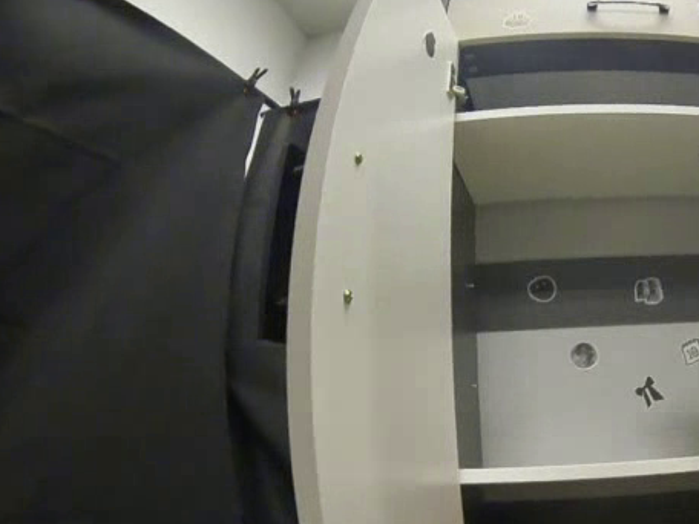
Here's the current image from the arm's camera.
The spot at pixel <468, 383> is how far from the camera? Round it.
About 60 centimetres.
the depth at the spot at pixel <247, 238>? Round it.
About 109 centimetres.
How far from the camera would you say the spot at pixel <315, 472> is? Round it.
About 22 centimetres.
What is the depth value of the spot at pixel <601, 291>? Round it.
About 67 centimetres.
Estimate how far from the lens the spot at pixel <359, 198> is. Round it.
About 31 centimetres.
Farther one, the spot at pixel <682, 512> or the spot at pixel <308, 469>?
The spot at pixel <682, 512>.
